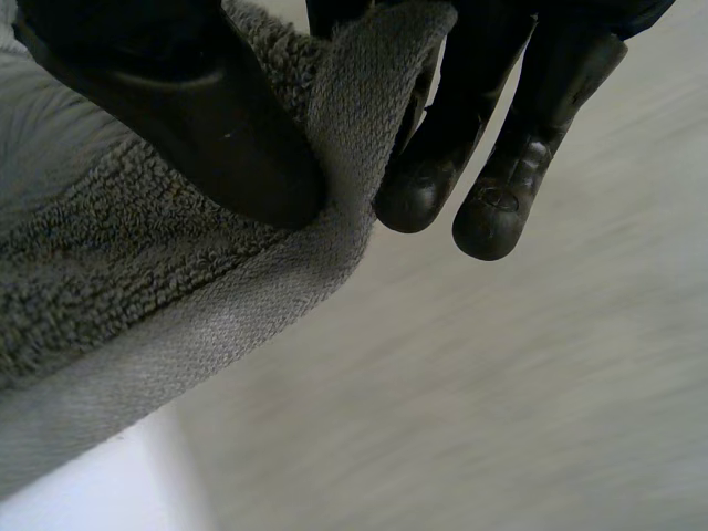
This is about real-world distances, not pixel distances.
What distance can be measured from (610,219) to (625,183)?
4.4cm

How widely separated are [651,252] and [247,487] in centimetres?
55.7

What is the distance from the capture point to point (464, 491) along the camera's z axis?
50.9cm

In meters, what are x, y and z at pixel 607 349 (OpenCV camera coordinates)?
(0.291, 0.099, 0.489)

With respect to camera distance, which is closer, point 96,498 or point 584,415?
point 96,498

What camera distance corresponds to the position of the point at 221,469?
0.555 meters

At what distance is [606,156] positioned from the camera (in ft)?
1.613

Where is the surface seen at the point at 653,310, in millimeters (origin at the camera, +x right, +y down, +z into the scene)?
(338, 54, 482)

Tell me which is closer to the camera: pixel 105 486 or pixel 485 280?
pixel 105 486

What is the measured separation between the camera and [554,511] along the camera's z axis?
19.42 inches

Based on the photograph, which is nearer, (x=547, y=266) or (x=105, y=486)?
(x=105, y=486)

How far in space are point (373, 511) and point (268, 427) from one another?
0.535 feet

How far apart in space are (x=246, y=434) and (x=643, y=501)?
18.25 inches

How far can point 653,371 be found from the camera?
1.576 ft

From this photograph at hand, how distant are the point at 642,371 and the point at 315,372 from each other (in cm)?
37.4

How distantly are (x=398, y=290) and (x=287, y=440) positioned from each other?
0.770 ft

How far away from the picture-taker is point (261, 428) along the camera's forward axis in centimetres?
54.9

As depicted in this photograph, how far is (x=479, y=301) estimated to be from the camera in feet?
1.685

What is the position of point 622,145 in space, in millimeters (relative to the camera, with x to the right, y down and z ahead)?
(308, -132, 489)

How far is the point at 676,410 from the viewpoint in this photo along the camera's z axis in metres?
0.476

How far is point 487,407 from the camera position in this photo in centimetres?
50.8
